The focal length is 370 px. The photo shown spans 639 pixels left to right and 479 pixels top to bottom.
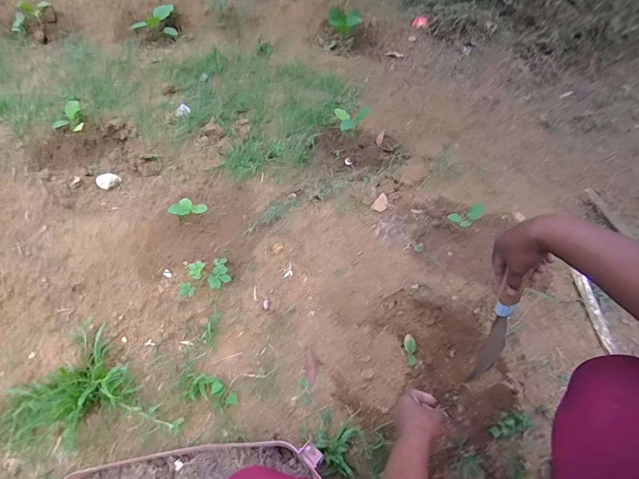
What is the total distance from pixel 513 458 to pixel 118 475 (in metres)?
0.71

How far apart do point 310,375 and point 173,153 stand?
86.2cm

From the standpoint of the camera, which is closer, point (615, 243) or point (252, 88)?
point (615, 243)

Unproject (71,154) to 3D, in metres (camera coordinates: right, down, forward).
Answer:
(-0.819, -0.279, 1.234)

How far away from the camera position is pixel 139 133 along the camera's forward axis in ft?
4.25

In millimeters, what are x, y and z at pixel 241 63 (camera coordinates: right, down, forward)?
(-336, -761, 1618)

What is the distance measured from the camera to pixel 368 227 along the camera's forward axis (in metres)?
0.95

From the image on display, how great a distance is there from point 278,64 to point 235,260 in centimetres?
111.7

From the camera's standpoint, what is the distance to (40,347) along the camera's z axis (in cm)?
73.8

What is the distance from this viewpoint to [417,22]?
6.971ft

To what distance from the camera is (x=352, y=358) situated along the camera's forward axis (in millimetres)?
771

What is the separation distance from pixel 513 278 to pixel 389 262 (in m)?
0.34

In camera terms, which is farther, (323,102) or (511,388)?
(323,102)

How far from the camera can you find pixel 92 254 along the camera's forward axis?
0.87 metres

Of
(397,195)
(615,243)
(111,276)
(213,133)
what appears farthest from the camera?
(213,133)

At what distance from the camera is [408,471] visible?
0.42 meters

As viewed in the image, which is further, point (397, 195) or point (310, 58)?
point (310, 58)

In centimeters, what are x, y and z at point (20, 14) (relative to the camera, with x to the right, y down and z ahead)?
(-145.6, -109.5, 182.1)

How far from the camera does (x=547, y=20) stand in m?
2.18

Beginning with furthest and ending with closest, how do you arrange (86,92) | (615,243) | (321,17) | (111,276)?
(321,17)
(86,92)
(111,276)
(615,243)

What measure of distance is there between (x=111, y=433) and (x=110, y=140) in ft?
3.20

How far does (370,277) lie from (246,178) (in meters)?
0.52

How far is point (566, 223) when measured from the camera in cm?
43.6
